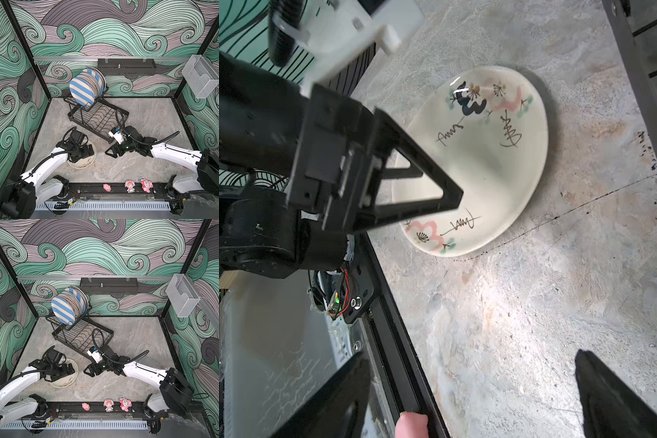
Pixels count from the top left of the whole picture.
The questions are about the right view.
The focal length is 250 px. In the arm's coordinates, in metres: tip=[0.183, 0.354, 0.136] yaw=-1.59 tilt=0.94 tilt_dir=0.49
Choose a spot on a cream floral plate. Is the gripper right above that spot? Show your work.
Cream floral plate: at (489, 166)
Spot straight below the gripper: (558, 335)
Gap right in the picture: about -0.052 m
Gap up in the picture: about 0.152 m
Picture right, in the arm's axes = (cos(yaw), sin(yaw)) = (cos(-1.59), sin(-1.59)) = (-0.019, -1.000)
Picture up, in the arm's axes = (-sin(yaw), cos(yaw)) = (1.000, -0.019)
Move = gap right * picture right + gap up * picture up = -0.052 * (-0.019, -1.000) + 0.152 * (1.000, -0.019) = (0.153, 0.049) m
Target = tip + move = (0.183, 0.354) + (0.153, 0.049) = (0.336, 0.403) m
Distance to move = sqrt(0.153^2 + 0.049^2) = 0.161 m
Lined up (within 0.02 m)? 0.161 >= 0.02, so no
